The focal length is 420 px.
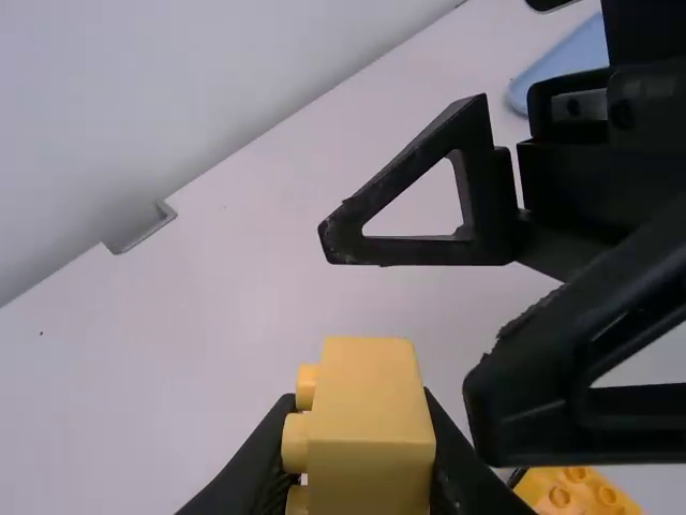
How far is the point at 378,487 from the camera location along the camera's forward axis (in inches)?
2.42

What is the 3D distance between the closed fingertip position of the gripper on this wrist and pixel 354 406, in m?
0.03

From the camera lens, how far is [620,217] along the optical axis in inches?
4.93

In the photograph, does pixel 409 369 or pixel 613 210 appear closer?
pixel 409 369

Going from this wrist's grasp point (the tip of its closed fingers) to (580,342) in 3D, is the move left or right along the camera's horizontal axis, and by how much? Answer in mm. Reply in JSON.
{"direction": "right", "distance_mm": 29}

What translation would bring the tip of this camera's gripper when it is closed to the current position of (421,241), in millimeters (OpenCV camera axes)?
(25, -42, 60)

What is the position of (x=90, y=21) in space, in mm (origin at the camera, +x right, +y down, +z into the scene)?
(-196, -180, 311)

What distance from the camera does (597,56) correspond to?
1.615 feet

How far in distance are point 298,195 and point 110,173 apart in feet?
0.56

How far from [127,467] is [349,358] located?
0.828 feet

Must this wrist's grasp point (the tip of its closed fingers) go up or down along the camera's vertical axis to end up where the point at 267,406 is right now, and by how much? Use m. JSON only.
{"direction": "down", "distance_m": 0.061}

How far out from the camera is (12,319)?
1.106 feet

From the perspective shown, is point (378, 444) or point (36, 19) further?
point (36, 19)

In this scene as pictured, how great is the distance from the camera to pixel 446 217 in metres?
0.36

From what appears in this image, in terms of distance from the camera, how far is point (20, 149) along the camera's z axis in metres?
0.32

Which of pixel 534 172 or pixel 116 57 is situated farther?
pixel 116 57

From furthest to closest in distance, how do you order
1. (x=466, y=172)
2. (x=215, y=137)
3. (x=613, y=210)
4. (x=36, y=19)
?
1. (x=215, y=137)
2. (x=36, y=19)
3. (x=466, y=172)
4. (x=613, y=210)

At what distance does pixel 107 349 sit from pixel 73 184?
0.15m

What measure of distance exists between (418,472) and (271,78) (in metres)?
0.47

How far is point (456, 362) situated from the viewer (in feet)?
0.93

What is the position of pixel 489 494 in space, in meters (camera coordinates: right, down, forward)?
(0.018, 0.030, 0.054)

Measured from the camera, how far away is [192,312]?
326mm

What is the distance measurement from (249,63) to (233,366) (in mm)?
307

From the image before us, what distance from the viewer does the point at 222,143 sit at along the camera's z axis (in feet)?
1.48

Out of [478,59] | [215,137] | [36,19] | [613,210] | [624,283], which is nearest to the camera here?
[624,283]

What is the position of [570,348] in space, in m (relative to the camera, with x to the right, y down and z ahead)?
(0.028, 0.011, 0.054)

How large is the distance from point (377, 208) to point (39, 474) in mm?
281
